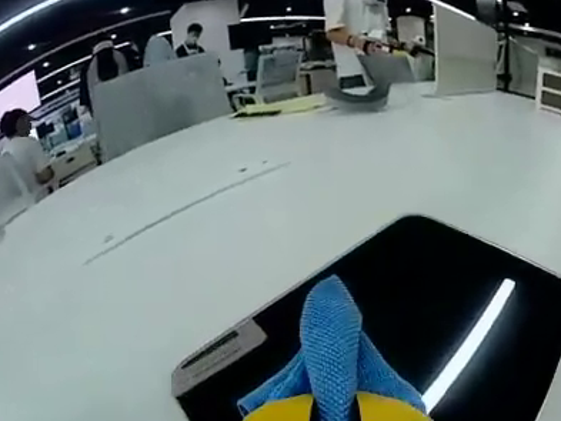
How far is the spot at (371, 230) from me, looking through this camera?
Close to 9.4 inches.
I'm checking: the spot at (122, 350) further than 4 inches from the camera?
Yes
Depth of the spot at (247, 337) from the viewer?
Looks like 6.2 inches.
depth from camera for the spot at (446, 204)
About 10.1 inches from the camera.
